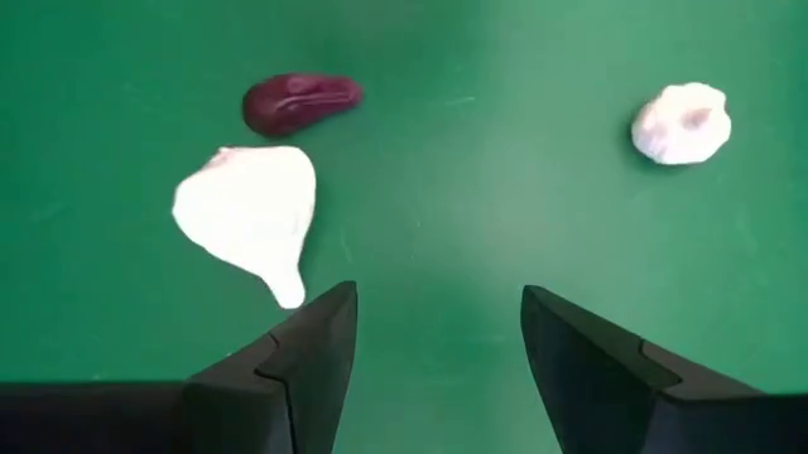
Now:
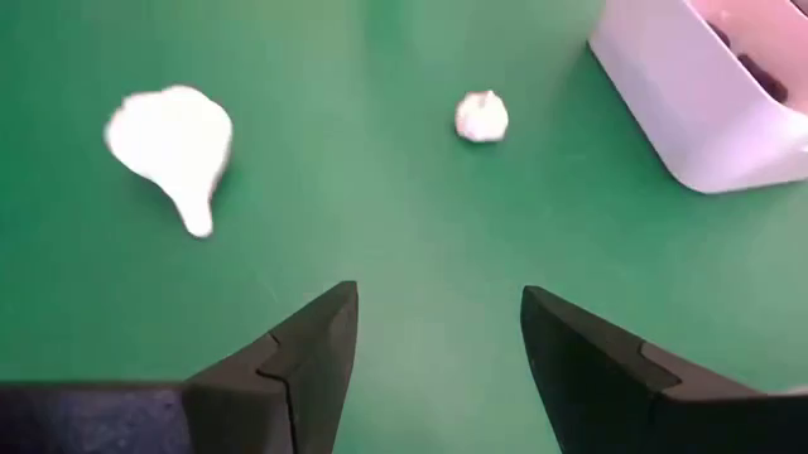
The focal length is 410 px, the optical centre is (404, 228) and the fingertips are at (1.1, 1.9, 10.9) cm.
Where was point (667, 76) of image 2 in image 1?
out of view
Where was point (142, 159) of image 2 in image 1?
[218, 242]
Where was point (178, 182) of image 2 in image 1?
[262, 260]
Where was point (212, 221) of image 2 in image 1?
[304, 288]
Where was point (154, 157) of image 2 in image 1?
[230, 239]
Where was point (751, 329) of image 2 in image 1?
out of view
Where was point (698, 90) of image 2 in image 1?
out of view
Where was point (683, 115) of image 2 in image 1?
out of view
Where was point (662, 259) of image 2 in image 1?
out of view
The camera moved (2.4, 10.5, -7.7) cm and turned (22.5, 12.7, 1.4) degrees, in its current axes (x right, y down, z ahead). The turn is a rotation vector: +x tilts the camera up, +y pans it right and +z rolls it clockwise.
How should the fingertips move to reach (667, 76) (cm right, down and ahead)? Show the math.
Match in image 1: out of view, so can't triangulate
Depth by eye ≈ 27.6 cm
Right of the camera ≈ 17.9 cm
Down from the camera ≈ -10.4 cm
Offset = (right, down, depth) - fingertips = (17.9, -10.4, 27.6) - (1.1, 1.9, 10.9) = (16.8, -12.3, 16.7) cm
If I closed now, would that point be between the fingertips? no
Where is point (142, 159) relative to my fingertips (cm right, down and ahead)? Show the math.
Match in image 1: (218, 242)
Lens distortion: small
Without the rotation = (218, 242) rotated by (-22.5, -12.7, -1.4) degrees = (66, 439)
Parallax in y = 439 - 159 = 280 px
Pixels from centre = 439 - 228 = 211 px
Depth = (focal length * move down - pixels from centre * move ahead) / parallax = (410 * 10.5 - 211 * (-7.7)) / 280 = (4305 - (-1624.7)) / 280 = 5929.7 / 280 = 21.2 cm
Right of the camera ≈ -13.8 cm
Down from the camera ≈ -3.6 cm
Offset = (right, down, depth) - fingertips = (-13.8, -3.6, 21.2) - (1.1, 1.9, 10.9) = (-14.9, -5.5, 10.3) cm
If I closed now, would that point be between the fingertips? no
